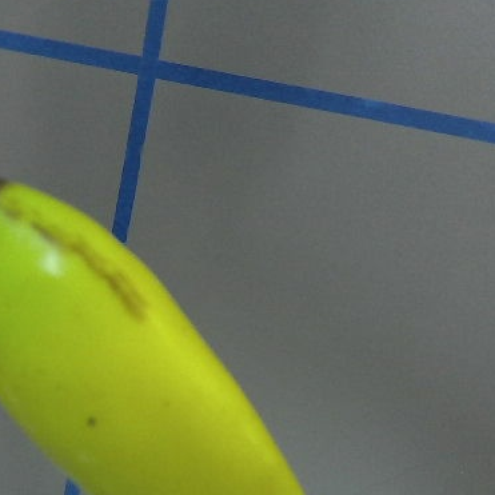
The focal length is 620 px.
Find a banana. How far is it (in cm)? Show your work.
Position in the image: (55, 314)
Endpoints: (65, 473), (211, 352)
Size in pixels = √((211 - 65)² + (473 - 352)²) = 190 px
Physical size ≈ 3.3 cm
Depth = focal length × physical size / size in pixels = 620 × 3.3 / 190 = 10.8 cm
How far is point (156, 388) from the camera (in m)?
0.102
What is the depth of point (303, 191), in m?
0.348
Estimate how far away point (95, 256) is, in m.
0.106
